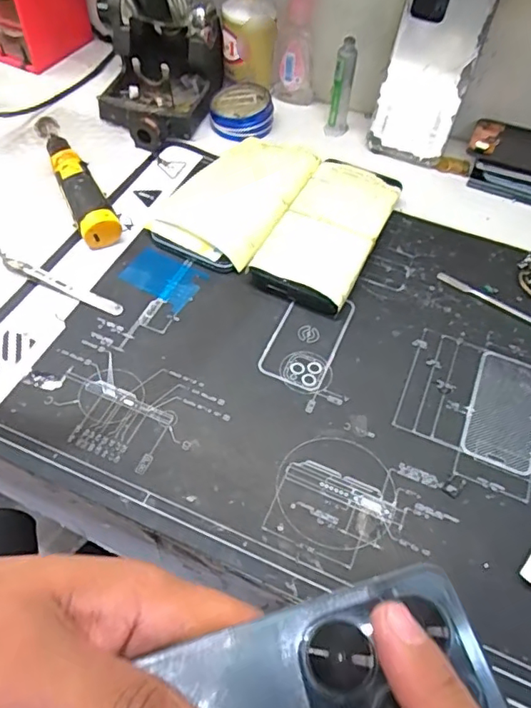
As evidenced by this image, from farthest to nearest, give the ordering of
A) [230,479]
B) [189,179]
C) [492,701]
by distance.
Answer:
1. [189,179]
2. [230,479]
3. [492,701]

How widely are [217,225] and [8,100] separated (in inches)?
12.33

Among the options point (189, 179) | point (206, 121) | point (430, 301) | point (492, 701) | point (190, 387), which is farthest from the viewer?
point (206, 121)

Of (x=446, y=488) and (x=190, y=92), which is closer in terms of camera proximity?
(x=446, y=488)

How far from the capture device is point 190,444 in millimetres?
345

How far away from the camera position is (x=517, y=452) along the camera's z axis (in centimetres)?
35.1

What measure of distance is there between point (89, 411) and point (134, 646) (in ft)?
0.681

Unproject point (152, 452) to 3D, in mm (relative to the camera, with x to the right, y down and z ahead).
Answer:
(-71, 62, 340)

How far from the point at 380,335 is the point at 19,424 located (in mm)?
255

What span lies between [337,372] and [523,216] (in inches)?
9.99

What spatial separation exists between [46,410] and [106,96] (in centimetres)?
33.7

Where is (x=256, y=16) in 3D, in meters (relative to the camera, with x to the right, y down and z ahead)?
(-0.009, -0.323, 0.518)

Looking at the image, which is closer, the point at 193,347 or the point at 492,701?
the point at 492,701

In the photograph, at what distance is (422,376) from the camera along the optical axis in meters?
0.382

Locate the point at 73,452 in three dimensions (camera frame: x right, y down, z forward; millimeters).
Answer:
(-120, 62, 338)

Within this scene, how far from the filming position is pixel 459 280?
43.6 cm

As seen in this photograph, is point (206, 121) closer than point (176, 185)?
No

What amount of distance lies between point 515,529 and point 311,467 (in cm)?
12.5

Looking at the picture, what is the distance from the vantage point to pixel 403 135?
51.6 cm

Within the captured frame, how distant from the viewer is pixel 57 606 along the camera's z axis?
0.159 metres

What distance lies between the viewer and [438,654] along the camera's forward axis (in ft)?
0.491

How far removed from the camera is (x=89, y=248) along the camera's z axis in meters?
0.433

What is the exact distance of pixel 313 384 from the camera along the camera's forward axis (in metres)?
0.375
